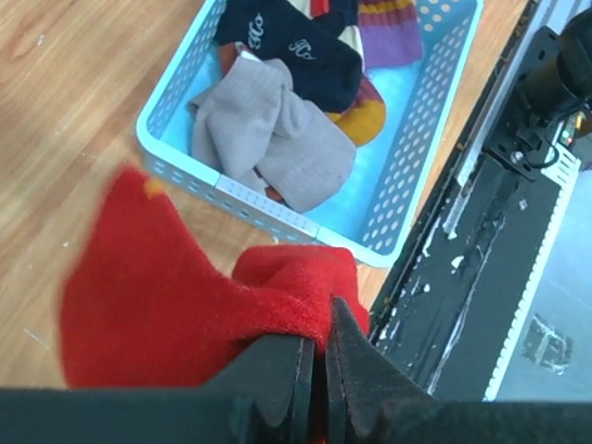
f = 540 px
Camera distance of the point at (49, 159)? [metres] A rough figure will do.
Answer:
The depth is 0.42 m.
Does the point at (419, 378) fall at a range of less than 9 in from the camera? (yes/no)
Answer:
no
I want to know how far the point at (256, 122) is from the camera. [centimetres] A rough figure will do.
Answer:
Estimated at 44 cm.
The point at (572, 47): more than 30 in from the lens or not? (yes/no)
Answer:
no
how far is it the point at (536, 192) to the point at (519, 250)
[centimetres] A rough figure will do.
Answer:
~7 cm
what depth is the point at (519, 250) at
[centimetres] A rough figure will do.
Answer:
54 cm, roughly.
